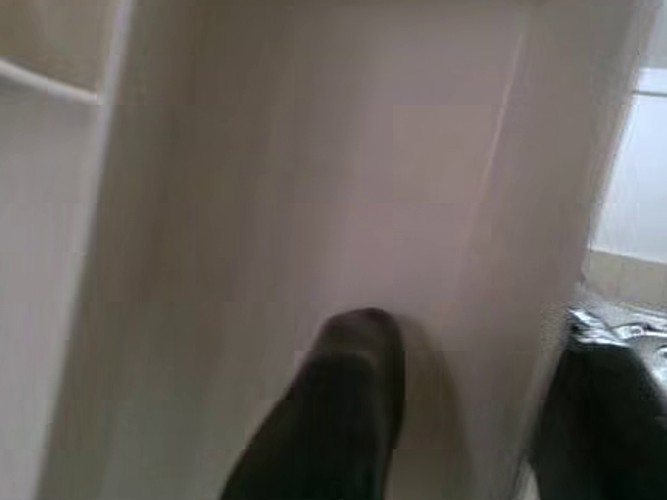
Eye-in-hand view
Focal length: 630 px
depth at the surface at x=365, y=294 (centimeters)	10.6
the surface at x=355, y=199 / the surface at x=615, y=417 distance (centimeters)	5.8
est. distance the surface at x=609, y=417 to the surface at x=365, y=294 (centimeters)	5.0
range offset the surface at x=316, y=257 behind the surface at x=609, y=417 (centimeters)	4.5
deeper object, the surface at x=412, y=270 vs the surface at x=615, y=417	surface at x=412, y=270
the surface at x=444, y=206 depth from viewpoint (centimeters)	10.5
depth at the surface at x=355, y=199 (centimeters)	10.8
